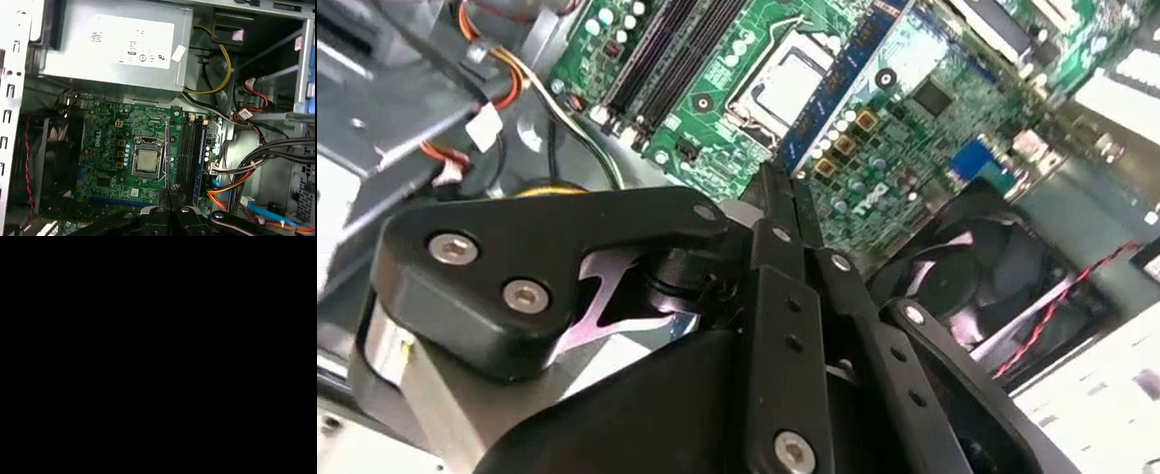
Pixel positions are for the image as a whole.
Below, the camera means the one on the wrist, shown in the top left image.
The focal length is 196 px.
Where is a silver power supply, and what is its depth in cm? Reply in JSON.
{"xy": [113, 44], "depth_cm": 17.9}
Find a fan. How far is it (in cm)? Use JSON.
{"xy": [59, 157], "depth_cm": 21.6}
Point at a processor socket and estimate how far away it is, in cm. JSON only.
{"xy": [146, 163], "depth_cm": 31.7}
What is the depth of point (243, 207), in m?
0.292
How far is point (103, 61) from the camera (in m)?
0.179
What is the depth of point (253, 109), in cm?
27.2
